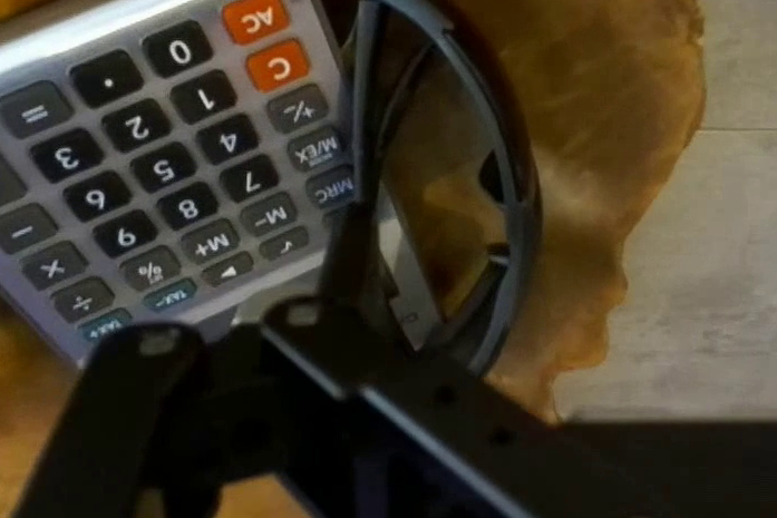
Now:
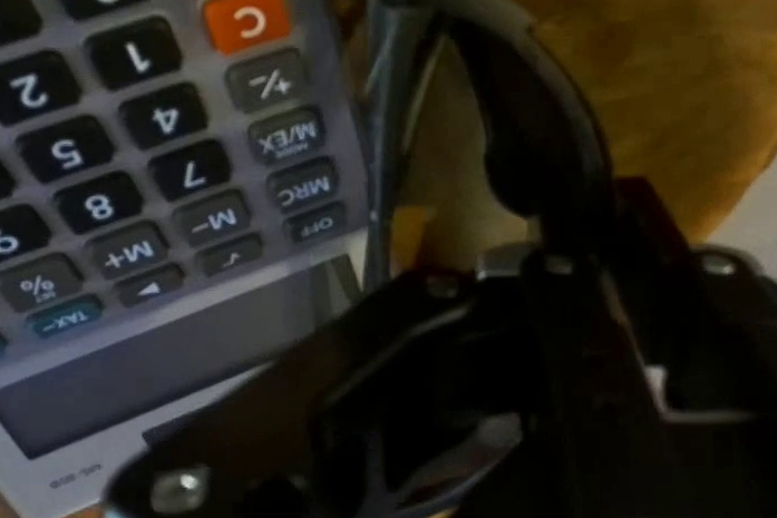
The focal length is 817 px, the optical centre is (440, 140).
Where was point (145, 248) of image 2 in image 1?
[223, 240]
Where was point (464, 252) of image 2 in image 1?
[465, 243]
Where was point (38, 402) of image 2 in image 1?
hidden
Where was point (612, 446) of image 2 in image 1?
on the gripper
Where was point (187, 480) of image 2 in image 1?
on the gripper
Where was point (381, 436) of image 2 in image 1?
on the gripper
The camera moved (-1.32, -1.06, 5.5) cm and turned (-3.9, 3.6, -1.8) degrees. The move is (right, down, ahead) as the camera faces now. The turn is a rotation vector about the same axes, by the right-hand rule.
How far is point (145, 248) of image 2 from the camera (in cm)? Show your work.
In image 1: (223, 240)
Lens distortion: small
Without the rotation = (223, 240) rotated by (3.9, -3.6, 1.8) degrees = (166, 178)
Disparity in y = 178 − 248 = -70 px
Pixels from centre = 178 − 140 = 38 px
Depth = (focal length × move down − pixels from centre × move ahead) ÷ disparity = (817 × (-1.06) − 38 × 5.5) ÷ (-70) = (-866.02 − 209) ÷ (-70) = -1075.02 ÷ (-70) = 15.4 cm
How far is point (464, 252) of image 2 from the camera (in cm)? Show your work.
In image 1: (465, 243)
Lens distortion: small
Without the rotation = (465, 243) rotated by (3.9, -3.6, 1.8) degrees = (411, 187)
Disparity in y = 187 − 252 = -65 px
Pixels from centre = 187 − 140 = 47 px
Depth = (focal length × move down − pixels from centre × move ahead) ÷ disparity = (817 × (-1.06) − 47 × 5.5) ÷ (-65) = (-866.02 − 258.5) ÷ (-65) = -1124.52 ÷ (-65) = 17.3 cm
